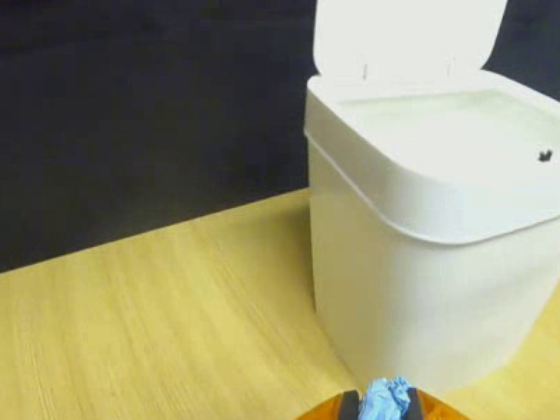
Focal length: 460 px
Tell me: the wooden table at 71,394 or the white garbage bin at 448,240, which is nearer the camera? white garbage bin
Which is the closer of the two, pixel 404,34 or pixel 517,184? pixel 517,184
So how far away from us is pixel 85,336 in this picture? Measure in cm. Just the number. 42.9
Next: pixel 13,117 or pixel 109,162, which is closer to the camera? pixel 13,117
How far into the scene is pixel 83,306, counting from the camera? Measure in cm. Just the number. 46.4
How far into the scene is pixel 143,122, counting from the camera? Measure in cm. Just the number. 43.1
